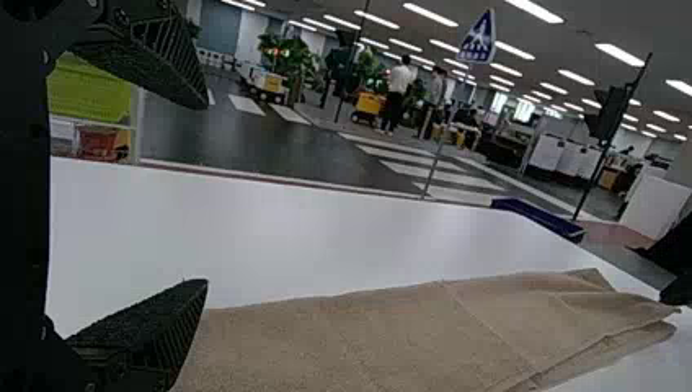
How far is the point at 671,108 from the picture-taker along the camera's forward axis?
258.10 inches

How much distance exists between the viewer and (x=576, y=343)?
44.4cm

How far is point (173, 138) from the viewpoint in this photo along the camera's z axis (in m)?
3.770

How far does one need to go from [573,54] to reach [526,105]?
115.8cm

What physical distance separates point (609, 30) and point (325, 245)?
247.71 inches

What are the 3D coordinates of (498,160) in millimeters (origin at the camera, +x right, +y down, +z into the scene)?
(3087, -681, 7146)

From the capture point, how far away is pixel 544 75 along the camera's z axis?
6825 mm

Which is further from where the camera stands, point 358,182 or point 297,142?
point 297,142

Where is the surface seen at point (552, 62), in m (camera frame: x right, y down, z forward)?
(3.778, -2.412, 6.422)

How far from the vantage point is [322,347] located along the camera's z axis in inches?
12.97

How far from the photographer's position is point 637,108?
6697 mm

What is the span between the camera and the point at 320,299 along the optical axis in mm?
400

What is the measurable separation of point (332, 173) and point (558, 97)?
17.438 feet

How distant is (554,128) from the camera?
685.9 cm

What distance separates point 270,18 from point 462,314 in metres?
7.530

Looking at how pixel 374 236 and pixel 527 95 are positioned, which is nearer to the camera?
pixel 374 236

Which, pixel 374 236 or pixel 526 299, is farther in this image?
pixel 374 236

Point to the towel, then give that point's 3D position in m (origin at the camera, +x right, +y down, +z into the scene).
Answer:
[392, 335], at (0.048, 0.148, 0.370)
